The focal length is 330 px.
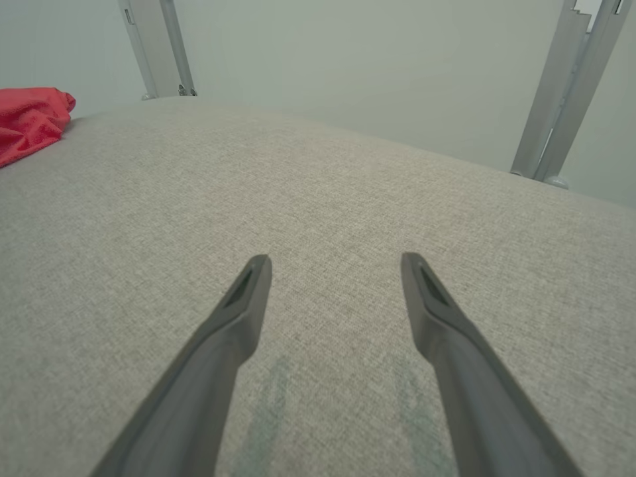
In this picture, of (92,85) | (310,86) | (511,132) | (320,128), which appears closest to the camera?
(320,128)

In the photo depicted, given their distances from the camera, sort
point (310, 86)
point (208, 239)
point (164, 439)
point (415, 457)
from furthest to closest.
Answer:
1. point (310, 86)
2. point (208, 239)
3. point (415, 457)
4. point (164, 439)

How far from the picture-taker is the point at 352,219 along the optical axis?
0.207 m

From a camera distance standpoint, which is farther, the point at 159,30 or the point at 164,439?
the point at 159,30

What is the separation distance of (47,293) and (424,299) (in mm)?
195

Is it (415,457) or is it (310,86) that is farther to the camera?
(310,86)

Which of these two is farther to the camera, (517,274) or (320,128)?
(320,128)

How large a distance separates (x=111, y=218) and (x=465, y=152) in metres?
0.558

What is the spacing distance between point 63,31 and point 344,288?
1.043 meters

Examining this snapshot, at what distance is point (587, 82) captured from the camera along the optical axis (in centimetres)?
42.9

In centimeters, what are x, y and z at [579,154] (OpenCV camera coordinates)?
(39.6, -12.8, 47.6)

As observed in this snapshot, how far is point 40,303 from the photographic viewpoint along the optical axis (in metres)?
0.170

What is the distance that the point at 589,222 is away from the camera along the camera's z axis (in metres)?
0.206

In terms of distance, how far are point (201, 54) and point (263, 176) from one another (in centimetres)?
91.2

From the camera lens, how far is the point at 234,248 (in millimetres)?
190

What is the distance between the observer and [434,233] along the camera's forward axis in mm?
194

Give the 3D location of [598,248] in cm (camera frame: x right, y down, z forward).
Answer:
(16.3, 0.6, 18.2)

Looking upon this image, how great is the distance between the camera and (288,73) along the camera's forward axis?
767 mm

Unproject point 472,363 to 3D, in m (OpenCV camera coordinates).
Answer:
(0.034, 0.027, 0.070)

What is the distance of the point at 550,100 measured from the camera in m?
0.461

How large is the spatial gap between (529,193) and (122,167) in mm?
336

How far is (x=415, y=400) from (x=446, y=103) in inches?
22.11

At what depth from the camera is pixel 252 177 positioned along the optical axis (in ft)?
0.849
